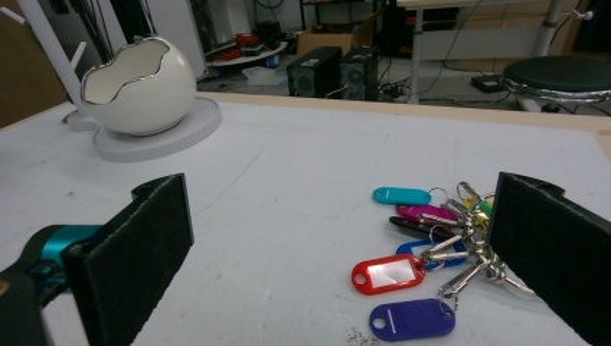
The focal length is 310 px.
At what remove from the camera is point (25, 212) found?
30.9cm

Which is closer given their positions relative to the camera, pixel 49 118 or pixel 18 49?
pixel 49 118

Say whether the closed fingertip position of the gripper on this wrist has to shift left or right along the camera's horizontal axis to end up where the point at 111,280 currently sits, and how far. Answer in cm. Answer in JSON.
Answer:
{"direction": "left", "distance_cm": 4.4}

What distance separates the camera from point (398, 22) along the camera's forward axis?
2.509 m

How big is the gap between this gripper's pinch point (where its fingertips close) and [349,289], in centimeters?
11.2

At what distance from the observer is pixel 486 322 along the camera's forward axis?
0.174 meters

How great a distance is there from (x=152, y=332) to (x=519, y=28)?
183.8 centimetres

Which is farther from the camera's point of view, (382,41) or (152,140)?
(382,41)

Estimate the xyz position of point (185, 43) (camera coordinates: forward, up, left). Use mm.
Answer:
(2273, 945, 875)

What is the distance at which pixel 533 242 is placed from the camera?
0.077 m

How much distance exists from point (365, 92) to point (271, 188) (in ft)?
5.037

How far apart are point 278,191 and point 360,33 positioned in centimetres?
245.8

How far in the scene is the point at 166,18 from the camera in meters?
2.108

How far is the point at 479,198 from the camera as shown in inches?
8.94

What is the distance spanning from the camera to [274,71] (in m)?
2.716

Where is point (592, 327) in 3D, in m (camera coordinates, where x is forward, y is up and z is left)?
(0.065, -0.032, -0.060)

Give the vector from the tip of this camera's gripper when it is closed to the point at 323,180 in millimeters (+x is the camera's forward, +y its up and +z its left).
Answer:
(186, 1, -9)

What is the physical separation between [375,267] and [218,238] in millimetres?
125

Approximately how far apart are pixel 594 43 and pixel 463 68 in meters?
0.712

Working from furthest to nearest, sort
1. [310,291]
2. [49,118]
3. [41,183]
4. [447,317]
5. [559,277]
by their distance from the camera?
[49,118]
[41,183]
[310,291]
[447,317]
[559,277]

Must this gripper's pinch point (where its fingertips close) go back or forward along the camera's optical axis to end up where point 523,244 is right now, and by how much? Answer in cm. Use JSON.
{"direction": "back", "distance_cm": 3.2}

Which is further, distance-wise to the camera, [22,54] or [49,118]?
[22,54]

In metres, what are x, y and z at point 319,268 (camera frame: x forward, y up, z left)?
(0.217, -0.066, -0.010)

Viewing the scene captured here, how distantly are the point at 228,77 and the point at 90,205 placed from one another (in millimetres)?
2609

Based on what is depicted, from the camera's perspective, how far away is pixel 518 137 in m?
0.321

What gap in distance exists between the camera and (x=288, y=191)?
291 millimetres

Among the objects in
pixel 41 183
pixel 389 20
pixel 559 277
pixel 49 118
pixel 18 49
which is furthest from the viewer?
pixel 389 20
